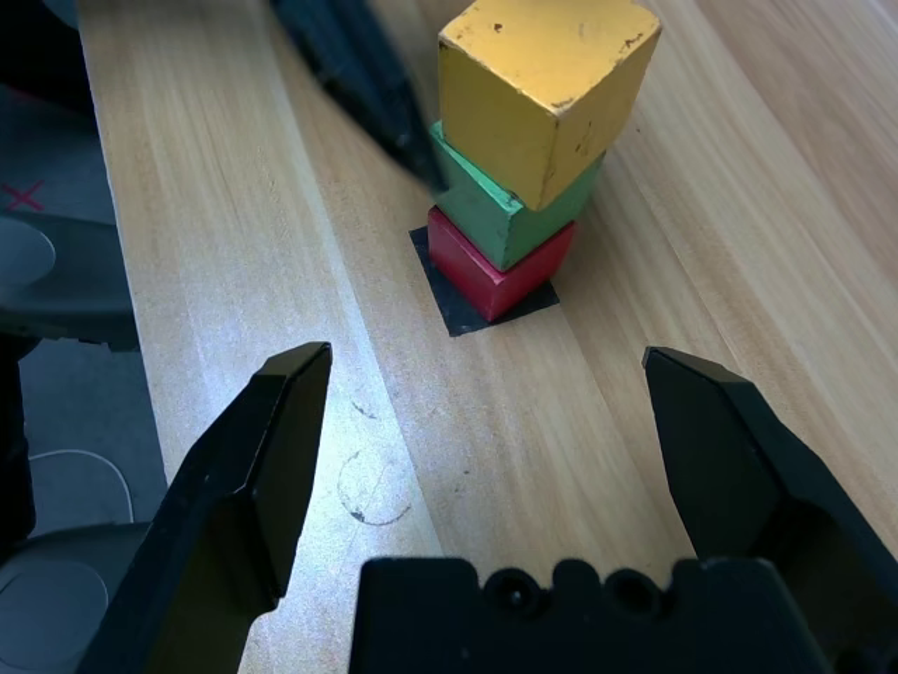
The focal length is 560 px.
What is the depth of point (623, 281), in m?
0.232
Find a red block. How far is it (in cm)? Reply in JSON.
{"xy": [494, 291], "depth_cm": 19.6}
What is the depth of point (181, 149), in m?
0.258
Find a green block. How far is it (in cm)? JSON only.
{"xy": [494, 218], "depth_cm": 16.4}
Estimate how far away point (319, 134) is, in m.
0.261
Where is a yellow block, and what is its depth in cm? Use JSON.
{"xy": [540, 76], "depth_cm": 12.6}
